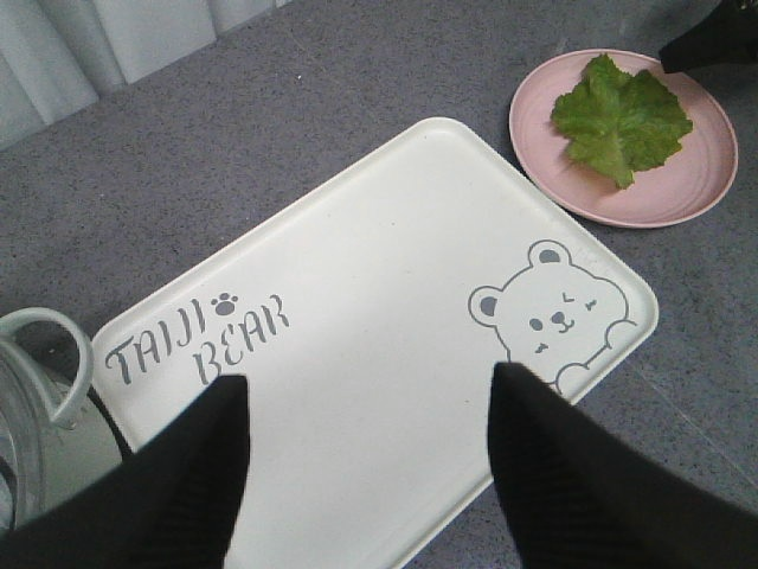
[request] Is the bear drawing on the left or right of the gripper as seen in the photo?
[reply] right
[request] gap between jaw tips and the tray at pixel <367, 308>? Answer in millimeters. Leave out the unit.
[reply] 344
[request] Advance the TCP 100 mm along its approach direction: would it remain short of the bear drawing? Return a boolean.
[reply] true
